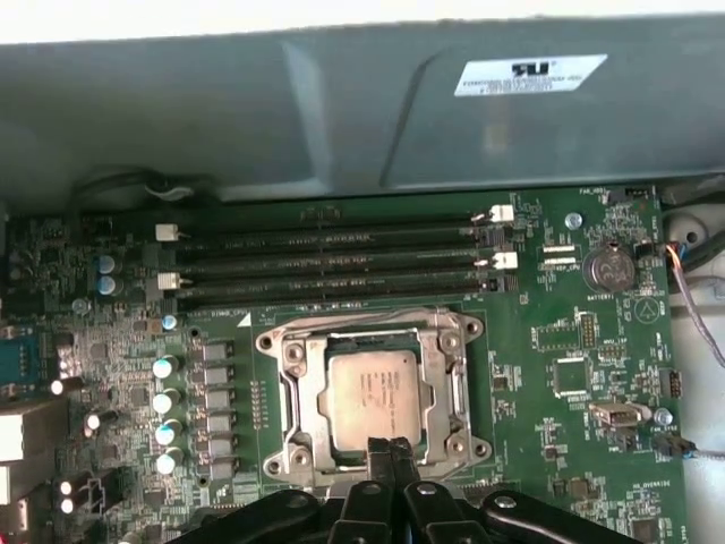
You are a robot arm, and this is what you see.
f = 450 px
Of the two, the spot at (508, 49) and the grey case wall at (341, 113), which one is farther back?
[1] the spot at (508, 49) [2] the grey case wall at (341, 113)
2
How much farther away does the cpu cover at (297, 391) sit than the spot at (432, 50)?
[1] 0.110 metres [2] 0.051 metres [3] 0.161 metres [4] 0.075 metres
1
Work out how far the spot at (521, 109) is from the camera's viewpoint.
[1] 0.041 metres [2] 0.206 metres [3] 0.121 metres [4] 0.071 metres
3
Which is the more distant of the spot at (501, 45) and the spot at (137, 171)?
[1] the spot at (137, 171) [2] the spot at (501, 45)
1
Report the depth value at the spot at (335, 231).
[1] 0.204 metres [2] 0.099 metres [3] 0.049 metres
1
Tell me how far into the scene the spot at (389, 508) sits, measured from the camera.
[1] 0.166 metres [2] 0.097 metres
2
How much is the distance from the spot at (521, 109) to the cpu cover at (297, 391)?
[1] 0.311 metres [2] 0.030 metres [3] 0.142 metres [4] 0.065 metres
3
